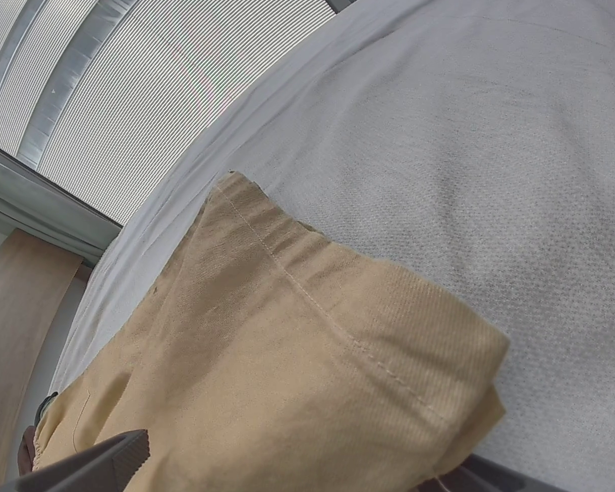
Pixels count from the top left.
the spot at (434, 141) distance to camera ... 13.3 cm
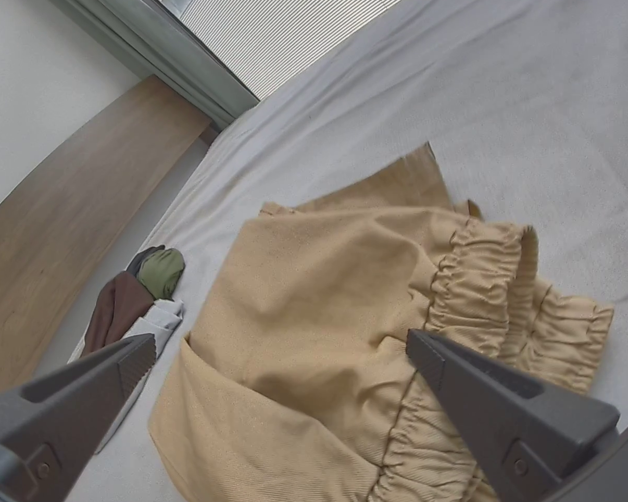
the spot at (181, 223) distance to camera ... 60.0 cm
